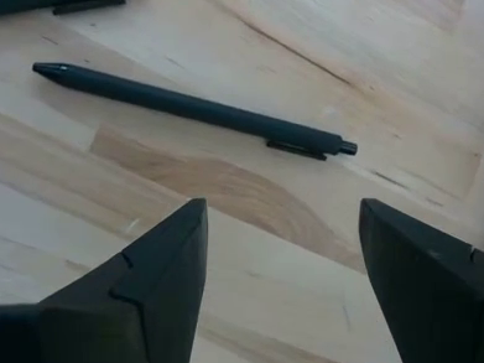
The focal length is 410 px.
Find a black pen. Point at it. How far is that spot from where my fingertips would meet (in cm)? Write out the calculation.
Where the fingertips would meet: pixel (294, 218), depth ~ 10.9 cm
Black pen: pixel (295, 138), depth ~ 18.8 cm
Forward = object depth - fingertip depth = 18.8 - 10.9 = 7.9 cm
Right of the fingertips ~ 0.8 cm
Down from the fingertips ~ -2.4 cm
Straight-line distance = sqrt(forward**2 + right**2 + down**2) = sqrt(7.9**2 + 0.8**2 + (-2.4)**2) = 8.3 cm
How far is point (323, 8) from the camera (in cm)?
19.7
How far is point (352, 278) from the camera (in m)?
0.197
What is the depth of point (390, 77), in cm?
20.5
